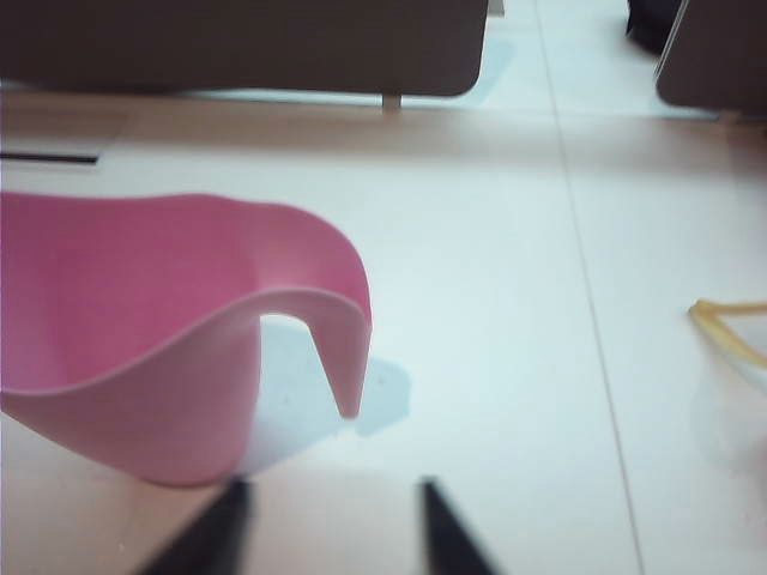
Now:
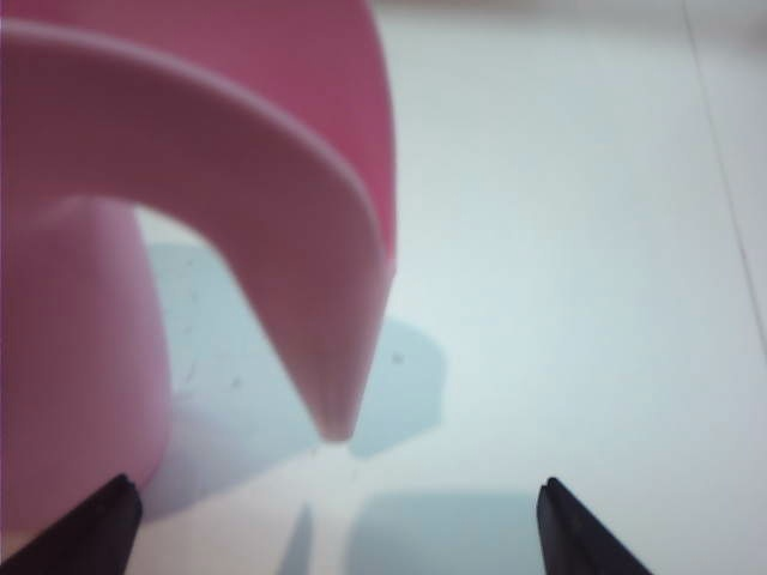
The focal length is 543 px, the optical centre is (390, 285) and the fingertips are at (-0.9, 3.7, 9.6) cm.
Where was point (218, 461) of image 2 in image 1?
[279, 444]
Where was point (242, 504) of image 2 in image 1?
[293, 467]
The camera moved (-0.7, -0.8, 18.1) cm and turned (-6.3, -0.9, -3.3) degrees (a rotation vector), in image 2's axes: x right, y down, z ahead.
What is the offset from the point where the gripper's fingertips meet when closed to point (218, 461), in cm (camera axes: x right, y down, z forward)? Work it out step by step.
Match in image 1: (279, 444)
Lens distortion: small
Corrected for the turn = (279, 444) rotated by (6.3, 0.9, 3.3) degrees = (283, 374)
Disparity in y = 374 - 461 = -87 px
Pixels from centre = 374 - 285 = 89 px
Depth = (focal length * move down - pixels from centre * move ahead) / disparity = (543 * (-0.8) - 89 * 18.1) / (-87) = (-434.4 - 1610.9) / (-87) = -2045.3 / (-87) = 23.5 cm
Right of the camera = (x - centre x) * depth / focal length = (218 - 390) * 23.5 / 543 = -7.4 cm
Down from the camera = (y - centre y) * depth / focal length = (461 - 285) * 23.5 / 543 = 7.6 cm
Offset = (right, down, depth) - fingertips = (-7.4, 7.6, 23.5) - (-0.9, 3.7, 9.6) = (-6.5, 3.9, 13.9) cm
Between the fingers? no
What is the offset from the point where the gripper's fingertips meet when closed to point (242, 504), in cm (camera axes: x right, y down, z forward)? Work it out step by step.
Match in image 1: (293, 467)
Lens distortion: small
Corrected for the turn = (293, 467) rotated by (6.3, 0.9, 3.3) degrees = (296, 397)
Disparity in y = 397 - 504 = -107 px
Pixels from centre = 397 - 285 = 112 px
Depth = (focal length * move down - pixels from centre * move ahead) / disparity = (543 * (-0.8) - 112 * 18.1) / (-107) = (-434.4 - 2027.2) / (-107) = -2461.6 / (-107) = 23.0 cm
Right of the camera = (x - centre x) * depth / focal length = (242 - 390) * 23.0 / 543 = -6.3 cm
Down from the camera = (y - centre y) * depth / focal length = (504 - 285) * 23.0 / 543 = 9.3 cm
Offset = (right, down, depth) - fingertips = (-6.3, 9.3, 23.0) - (-0.9, 3.7, 9.6) = (-5.4, 5.6, 13.4) cm
Between the fingers? no
